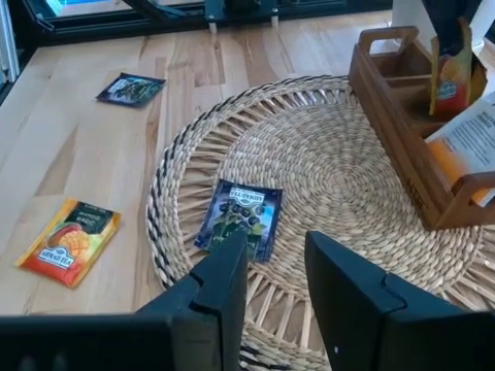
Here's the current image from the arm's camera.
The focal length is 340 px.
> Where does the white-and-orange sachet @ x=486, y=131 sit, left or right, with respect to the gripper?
My answer: right.
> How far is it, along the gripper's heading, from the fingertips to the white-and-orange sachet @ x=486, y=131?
I'd say 17.0 centimetres.
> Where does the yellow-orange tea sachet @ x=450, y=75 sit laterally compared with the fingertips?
Roughly 17.5 centimetres right.
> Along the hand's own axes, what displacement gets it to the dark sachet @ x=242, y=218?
You'd move 1.7 centimetres left, 7.4 centimetres down and 17.4 centimetres forward.
